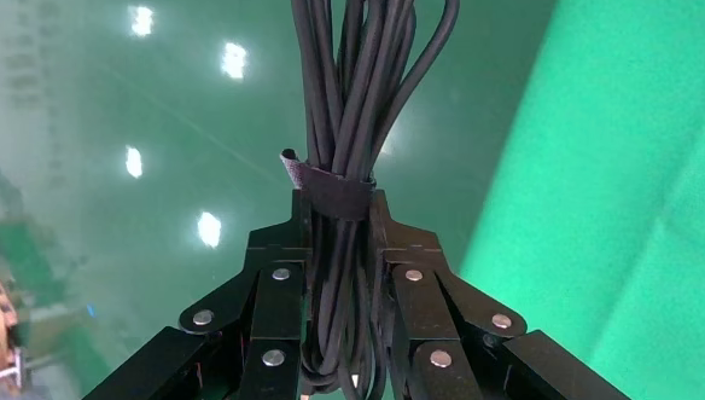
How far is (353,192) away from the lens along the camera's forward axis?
146 millimetres

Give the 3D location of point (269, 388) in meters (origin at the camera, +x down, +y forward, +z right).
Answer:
(0.032, 0.088, -0.014)

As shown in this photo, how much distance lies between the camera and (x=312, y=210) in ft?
0.49

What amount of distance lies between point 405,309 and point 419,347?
12 millimetres

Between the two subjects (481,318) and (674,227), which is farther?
(674,227)

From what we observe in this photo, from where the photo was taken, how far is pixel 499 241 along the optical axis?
0.43m

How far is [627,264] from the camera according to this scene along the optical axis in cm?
37.6

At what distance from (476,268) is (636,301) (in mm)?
119

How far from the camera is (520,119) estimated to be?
405 millimetres

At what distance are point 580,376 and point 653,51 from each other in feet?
1.03

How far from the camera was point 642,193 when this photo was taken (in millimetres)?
362

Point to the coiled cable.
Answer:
(359,61)

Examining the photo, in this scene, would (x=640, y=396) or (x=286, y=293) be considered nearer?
(x=286, y=293)

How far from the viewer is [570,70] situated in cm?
37.7

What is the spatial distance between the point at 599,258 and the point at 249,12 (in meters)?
0.43

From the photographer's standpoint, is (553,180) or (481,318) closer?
(481,318)

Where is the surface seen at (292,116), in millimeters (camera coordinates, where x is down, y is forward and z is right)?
(-90, 564, -66)

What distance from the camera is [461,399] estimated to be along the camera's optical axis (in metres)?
0.09
